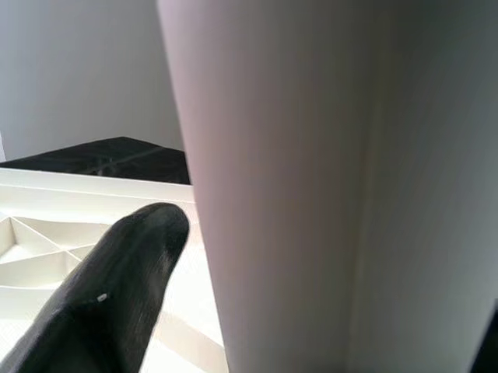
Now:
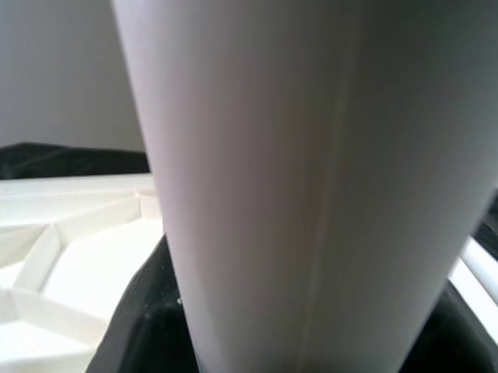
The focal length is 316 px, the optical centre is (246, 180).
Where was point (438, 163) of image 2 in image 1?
out of view
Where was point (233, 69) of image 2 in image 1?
out of view
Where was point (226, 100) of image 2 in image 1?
out of view
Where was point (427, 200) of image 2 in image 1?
out of view
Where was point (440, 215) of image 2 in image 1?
out of view
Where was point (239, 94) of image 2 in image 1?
out of view
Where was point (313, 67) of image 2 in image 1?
out of view
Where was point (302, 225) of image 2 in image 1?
out of view
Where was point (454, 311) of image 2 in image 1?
out of view
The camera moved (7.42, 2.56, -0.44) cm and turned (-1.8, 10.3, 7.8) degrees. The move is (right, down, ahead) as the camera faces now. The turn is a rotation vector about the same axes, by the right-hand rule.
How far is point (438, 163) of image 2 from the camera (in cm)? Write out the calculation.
Match in image 1: out of view, so can't triangulate
Depth by eye ≈ 4.4 cm
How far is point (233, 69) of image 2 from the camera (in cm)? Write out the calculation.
Match in image 1: out of view, so can't triangulate
Depth by eye ≈ 4.0 cm
